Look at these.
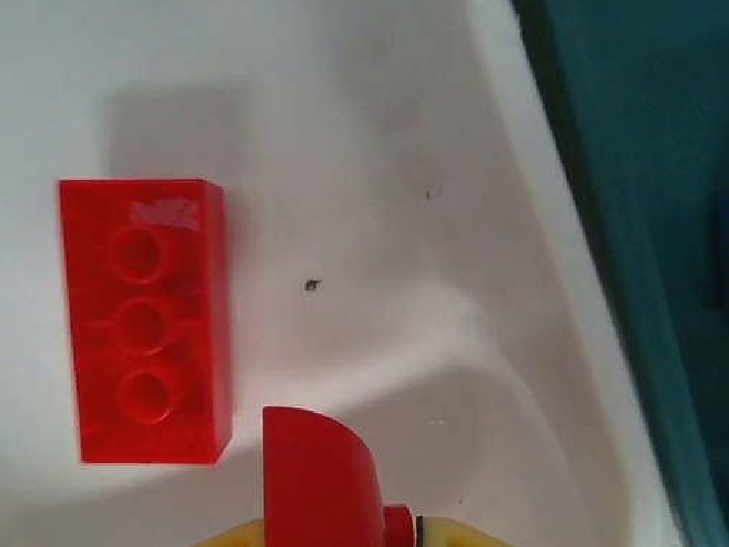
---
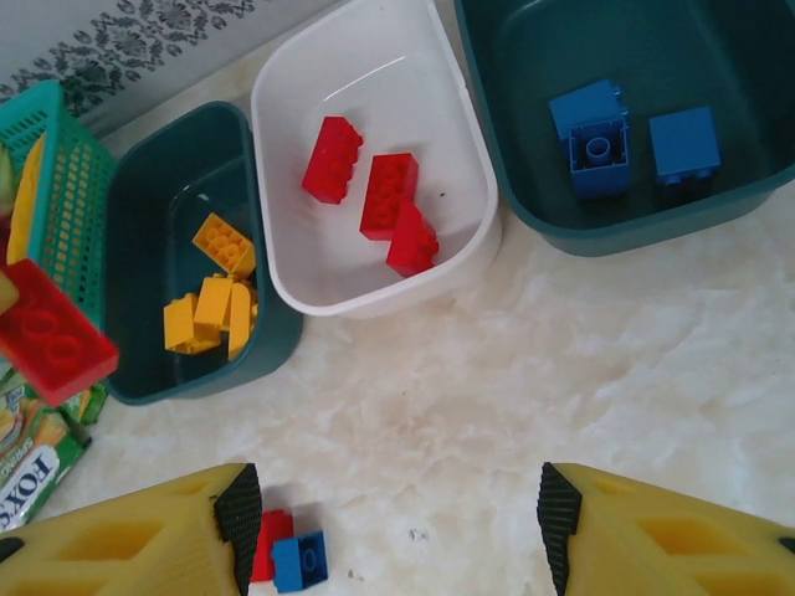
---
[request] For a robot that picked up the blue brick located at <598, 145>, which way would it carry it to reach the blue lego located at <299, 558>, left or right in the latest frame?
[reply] Left
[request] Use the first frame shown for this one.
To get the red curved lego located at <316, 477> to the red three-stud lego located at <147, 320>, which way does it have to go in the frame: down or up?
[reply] Up
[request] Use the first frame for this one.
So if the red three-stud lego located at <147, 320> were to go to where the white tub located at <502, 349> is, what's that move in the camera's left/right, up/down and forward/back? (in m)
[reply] Right: 0.083 m, then down: 0.007 m, then forward: 0.018 m
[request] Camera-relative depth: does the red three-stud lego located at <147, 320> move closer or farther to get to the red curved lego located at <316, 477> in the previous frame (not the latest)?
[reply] Closer
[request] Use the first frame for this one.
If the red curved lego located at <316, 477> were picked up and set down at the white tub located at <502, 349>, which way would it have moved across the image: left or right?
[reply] Right
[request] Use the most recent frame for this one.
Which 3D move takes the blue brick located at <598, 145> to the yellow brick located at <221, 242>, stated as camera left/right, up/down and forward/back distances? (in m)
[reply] Left: 0.276 m, then down: 0.042 m, then forward: 0.133 m
